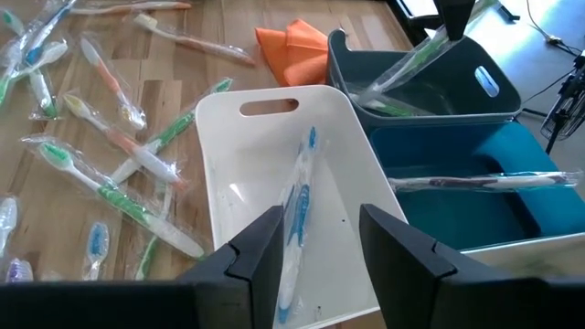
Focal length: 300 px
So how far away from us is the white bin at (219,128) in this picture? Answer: 27.9 centimeters
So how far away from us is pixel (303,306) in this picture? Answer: 24.2 centimeters
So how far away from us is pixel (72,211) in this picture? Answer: 26.0 centimeters
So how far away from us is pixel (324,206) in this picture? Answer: 29.8 centimeters
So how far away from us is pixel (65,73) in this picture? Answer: 34.5 centimeters
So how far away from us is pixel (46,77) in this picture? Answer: 33.6 centimeters
